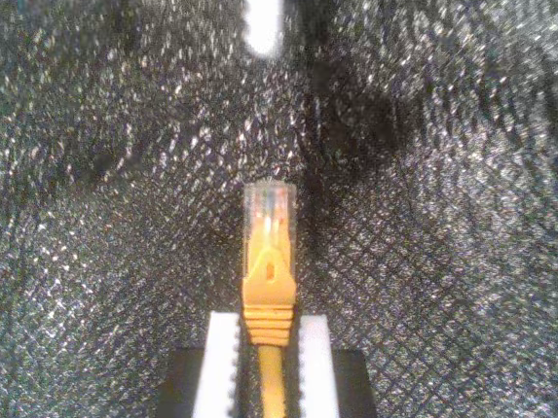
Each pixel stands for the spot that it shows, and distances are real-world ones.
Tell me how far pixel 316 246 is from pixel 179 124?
10.2cm

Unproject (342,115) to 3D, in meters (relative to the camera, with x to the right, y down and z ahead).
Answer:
(0.034, -0.050, 0.316)

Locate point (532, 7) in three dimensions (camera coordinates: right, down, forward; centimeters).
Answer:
(12.7, -10.1, 29.9)

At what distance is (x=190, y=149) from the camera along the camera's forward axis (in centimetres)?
32.9

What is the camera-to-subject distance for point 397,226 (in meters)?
0.312

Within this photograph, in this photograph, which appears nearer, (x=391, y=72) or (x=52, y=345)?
(x=391, y=72)

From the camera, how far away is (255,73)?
0.323 meters

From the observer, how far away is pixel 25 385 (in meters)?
0.350

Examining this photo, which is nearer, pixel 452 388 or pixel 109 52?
pixel 452 388

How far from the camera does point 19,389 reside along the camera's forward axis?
35.1cm

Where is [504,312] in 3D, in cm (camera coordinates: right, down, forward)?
(11.4, 5.2, 30.4)

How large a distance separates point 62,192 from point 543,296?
0.875 feet

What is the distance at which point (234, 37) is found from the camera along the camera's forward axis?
325 mm

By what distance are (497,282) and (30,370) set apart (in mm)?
266

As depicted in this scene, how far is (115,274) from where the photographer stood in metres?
0.339

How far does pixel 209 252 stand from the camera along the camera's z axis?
1.078ft

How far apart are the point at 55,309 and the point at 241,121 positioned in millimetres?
154

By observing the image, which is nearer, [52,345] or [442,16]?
[442,16]

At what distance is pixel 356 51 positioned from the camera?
0.314 meters

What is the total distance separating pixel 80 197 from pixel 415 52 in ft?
0.665

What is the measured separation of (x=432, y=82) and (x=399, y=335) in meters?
0.133
